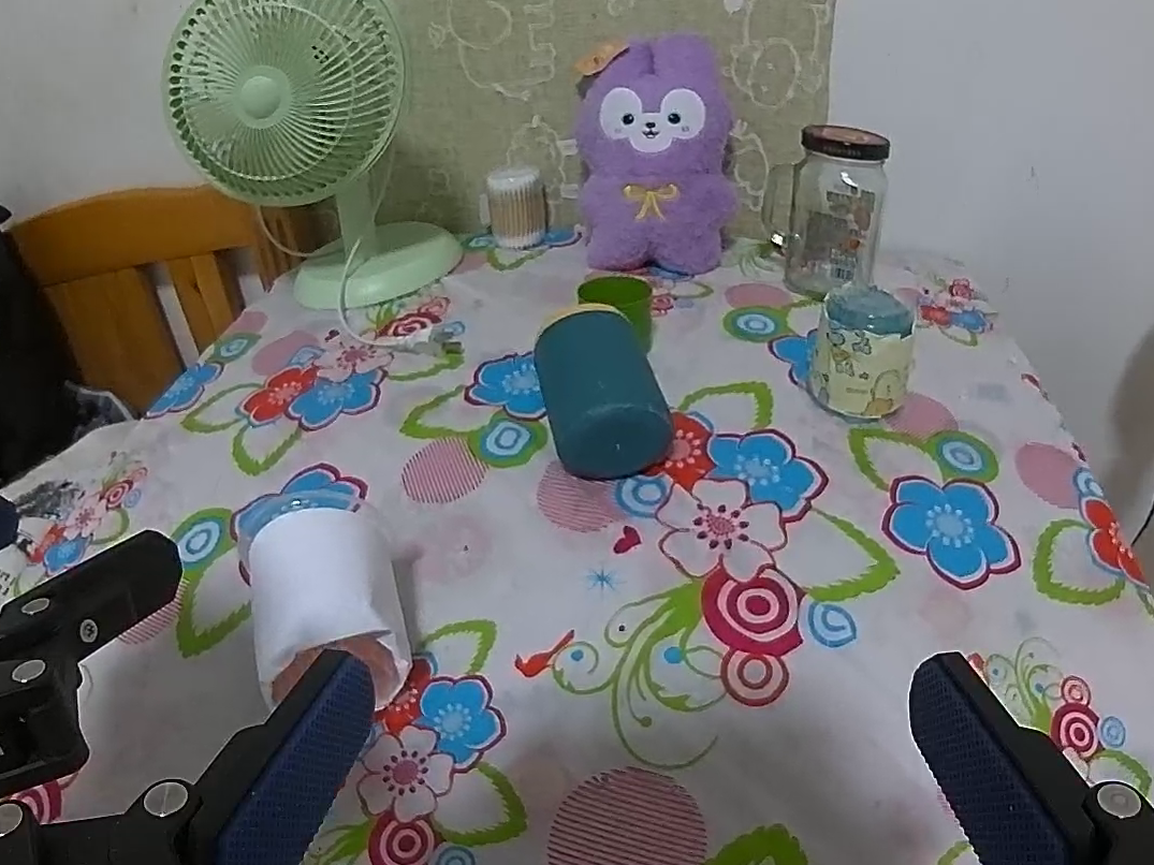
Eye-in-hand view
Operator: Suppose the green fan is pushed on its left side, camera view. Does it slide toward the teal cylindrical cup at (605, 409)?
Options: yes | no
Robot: yes
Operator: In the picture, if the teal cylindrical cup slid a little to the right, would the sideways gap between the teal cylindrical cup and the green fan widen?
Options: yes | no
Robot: yes
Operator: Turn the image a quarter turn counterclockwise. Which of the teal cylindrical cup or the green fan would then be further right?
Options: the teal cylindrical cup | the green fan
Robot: the teal cylindrical cup
